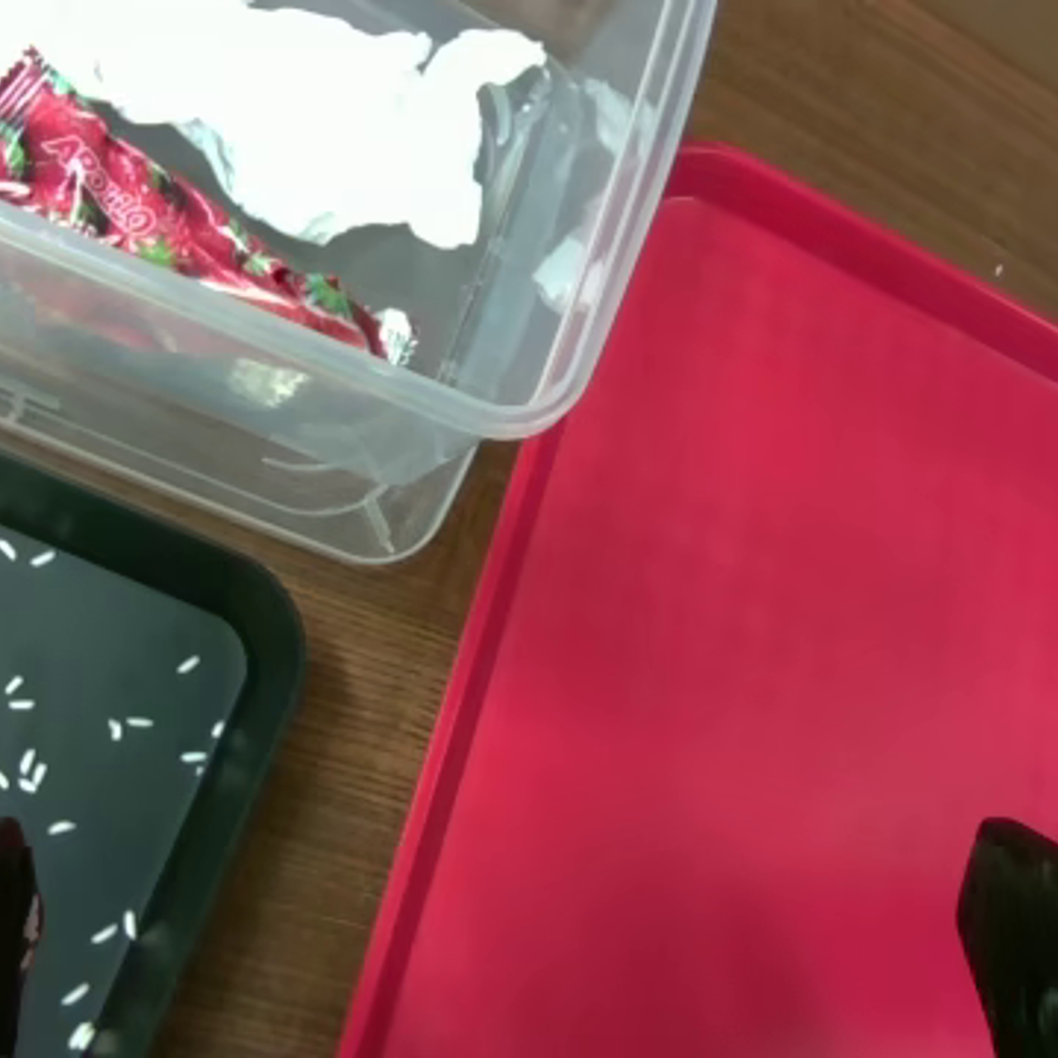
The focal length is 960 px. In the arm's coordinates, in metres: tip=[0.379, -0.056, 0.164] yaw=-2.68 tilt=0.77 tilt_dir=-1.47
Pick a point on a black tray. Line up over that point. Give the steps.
Black tray: at (142, 601)
Going straight down, the gripper lands at: (287, 807)
Offset right in the picture: about -0.042 m
Offset up in the picture: about 0.053 m
Picture right, in the arm's axes = (cos(yaw), sin(yaw)) = (cos(-2.68), sin(-2.68)) = (-0.895, -0.445)
Picture up, in the arm's axes = (-sin(yaw), cos(yaw)) = (0.445, -0.895)
Move = offset right * picture right + offset up * picture up = -0.042 * (-0.895, -0.445) + 0.053 * (0.445, -0.895) = (0.061, -0.029) m
Goal = tip + move = (0.379, -0.056) + (0.061, -0.029) = (0.440, -0.085) m
Distance to move = sqrt(0.061^2 + (-0.029)^2) = 0.068 m
Lined up already (within 0.02 m)? 0.068 >= 0.02, so no
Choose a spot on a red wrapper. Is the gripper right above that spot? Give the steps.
Red wrapper: at (30, 151)
Going straight down, the gripper lands at: (287, 807)
Offset right in the picture: about -0.081 m
Offset up in the picture: about 0.167 m
Picture right, in the arm's axes = (cos(yaw), sin(yaw)) = (cos(-2.68), sin(-2.68)) = (-0.895, -0.445)
Picture up, in the arm's axes = (-sin(yaw), cos(yaw)) = (0.445, -0.895)
Move = offset right * picture right + offset up * picture up = -0.081 * (-0.895, -0.445) + 0.167 * (0.445, -0.895) = (0.147, -0.113) m
Goal = tip + move = (0.379, -0.056) + (0.147, -0.113) = (0.526, -0.169) m
Distance to move = sqrt(0.147^2 + (-0.113)^2) = 0.185 m
Lined up (within 0.02 m)? 0.185 >= 0.02, so no
